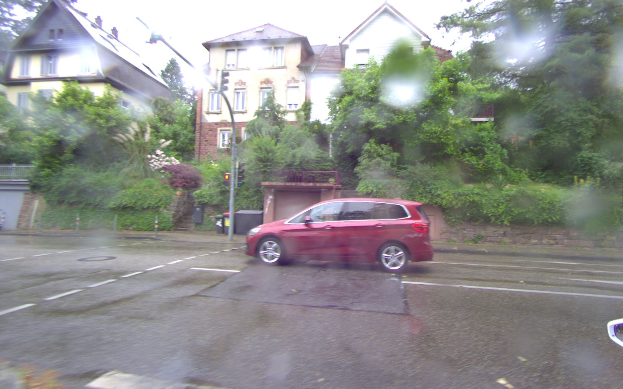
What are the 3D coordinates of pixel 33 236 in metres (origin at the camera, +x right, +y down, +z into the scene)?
(-15.79, 2.14, 18.00)

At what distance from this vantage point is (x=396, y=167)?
14534mm

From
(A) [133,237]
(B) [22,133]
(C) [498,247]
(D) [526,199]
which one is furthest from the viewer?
(B) [22,133]

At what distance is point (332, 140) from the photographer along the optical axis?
20773 mm

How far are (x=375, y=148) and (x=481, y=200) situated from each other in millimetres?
5130

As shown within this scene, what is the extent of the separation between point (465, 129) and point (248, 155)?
36.6 ft

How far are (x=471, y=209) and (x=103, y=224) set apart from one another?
18515 mm

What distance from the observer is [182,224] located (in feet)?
56.1

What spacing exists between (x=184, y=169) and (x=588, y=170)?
70.1ft

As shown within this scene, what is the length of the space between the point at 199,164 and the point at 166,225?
313 inches

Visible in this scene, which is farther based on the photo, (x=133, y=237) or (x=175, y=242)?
(x=175, y=242)

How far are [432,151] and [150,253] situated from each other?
1571cm

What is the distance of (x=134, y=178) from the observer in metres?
18.2

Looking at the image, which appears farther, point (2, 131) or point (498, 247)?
point (2, 131)

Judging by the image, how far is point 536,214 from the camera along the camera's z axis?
1319 centimetres

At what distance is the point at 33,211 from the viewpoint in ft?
59.4

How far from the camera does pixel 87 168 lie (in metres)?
19.3

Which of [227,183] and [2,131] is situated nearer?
[227,183]

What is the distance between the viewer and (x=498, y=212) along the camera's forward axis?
13477mm

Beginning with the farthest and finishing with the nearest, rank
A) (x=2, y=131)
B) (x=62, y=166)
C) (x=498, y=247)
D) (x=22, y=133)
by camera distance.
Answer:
(x=22, y=133) > (x=2, y=131) > (x=62, y=166) > (x=498, y=247)

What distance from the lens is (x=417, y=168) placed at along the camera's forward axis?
14.1 meters

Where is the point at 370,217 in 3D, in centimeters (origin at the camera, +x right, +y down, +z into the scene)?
(124, 42, 702)

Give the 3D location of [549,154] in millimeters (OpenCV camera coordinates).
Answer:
(13744, -2395, 18655)
